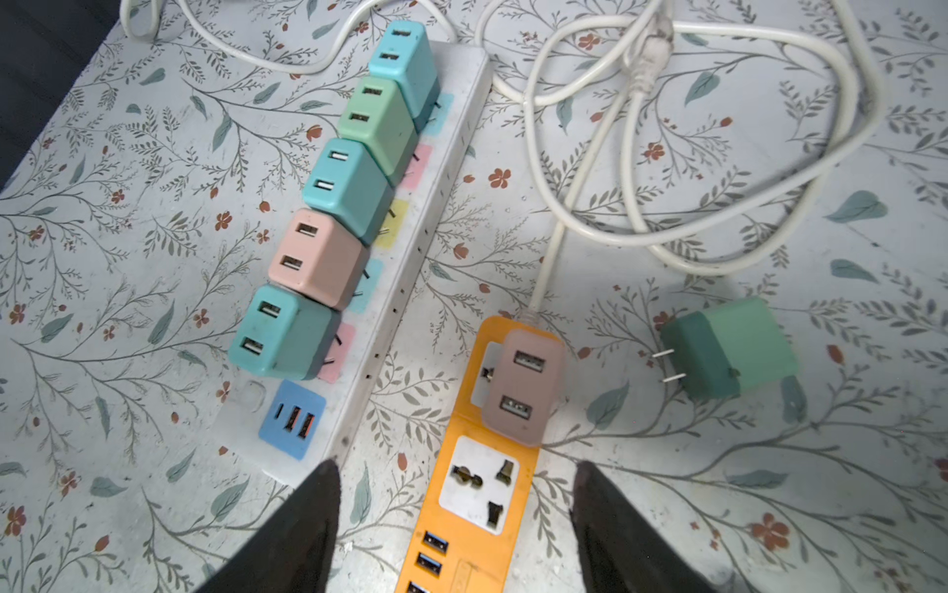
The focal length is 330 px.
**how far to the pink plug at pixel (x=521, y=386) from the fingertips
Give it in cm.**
5.0 centimeters

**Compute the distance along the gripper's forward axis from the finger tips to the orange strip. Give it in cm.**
2.5 centimeters

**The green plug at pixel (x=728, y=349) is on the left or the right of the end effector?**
right

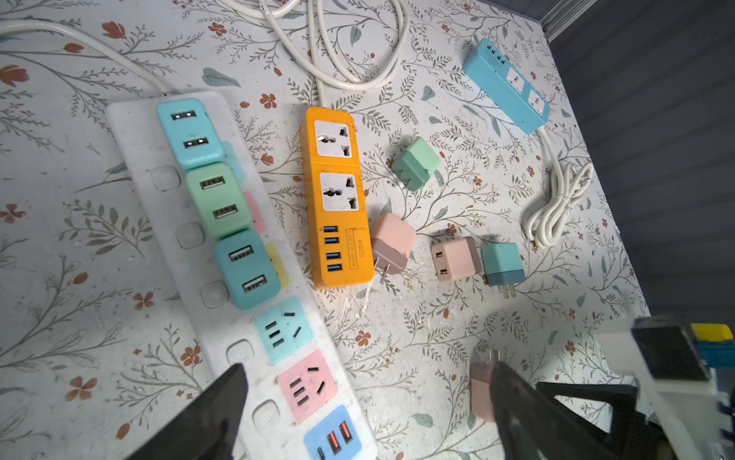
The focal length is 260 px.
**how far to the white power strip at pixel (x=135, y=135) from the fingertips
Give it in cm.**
21.3 centimeters

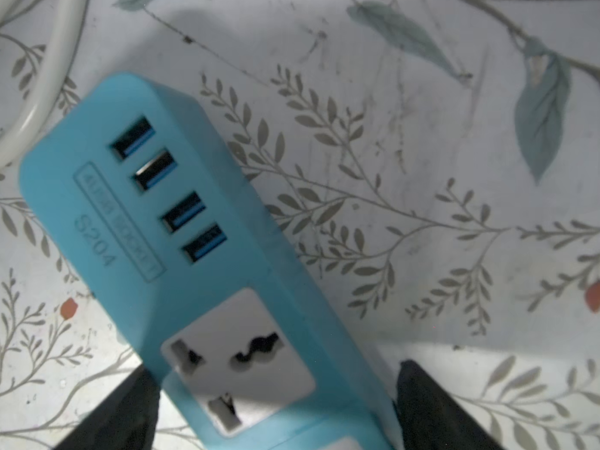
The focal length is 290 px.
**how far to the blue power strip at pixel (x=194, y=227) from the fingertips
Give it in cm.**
5.6 centimeters

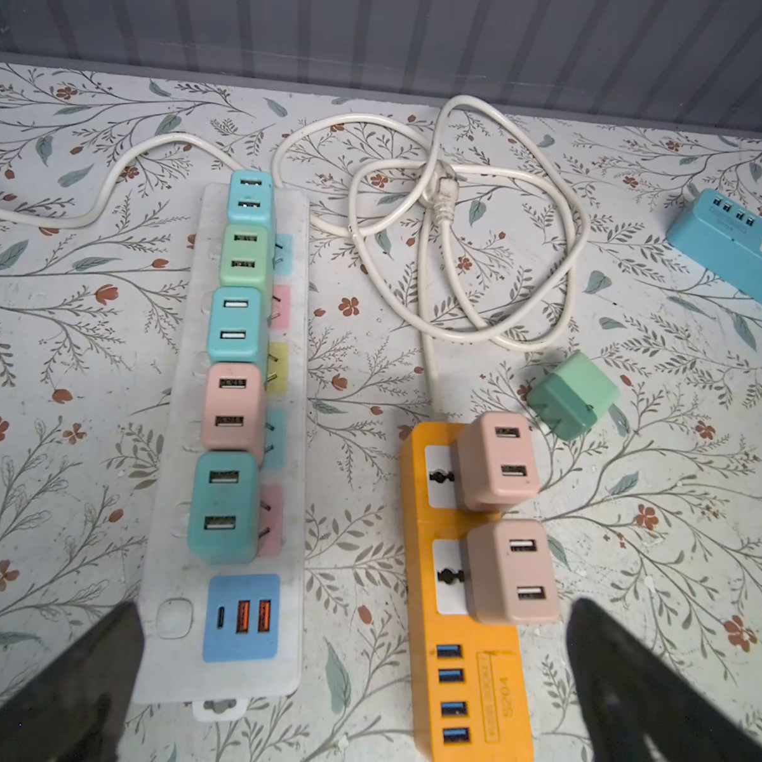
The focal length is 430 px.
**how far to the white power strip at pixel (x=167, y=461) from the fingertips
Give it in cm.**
16.7 centimeters

